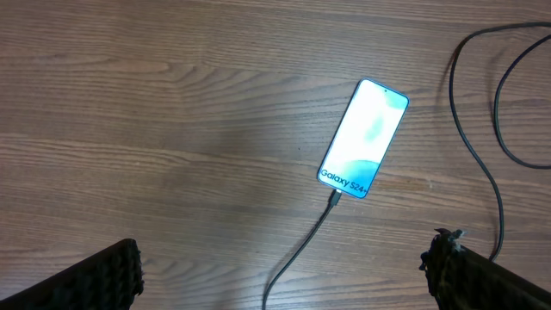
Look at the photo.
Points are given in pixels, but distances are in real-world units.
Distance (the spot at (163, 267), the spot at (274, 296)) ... 6.7 in
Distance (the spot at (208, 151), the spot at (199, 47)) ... 5.8 in
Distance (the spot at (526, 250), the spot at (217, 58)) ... 20.9 in
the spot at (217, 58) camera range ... 15.5 in
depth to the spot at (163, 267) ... 16.1 in
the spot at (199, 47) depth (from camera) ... 15.5 in
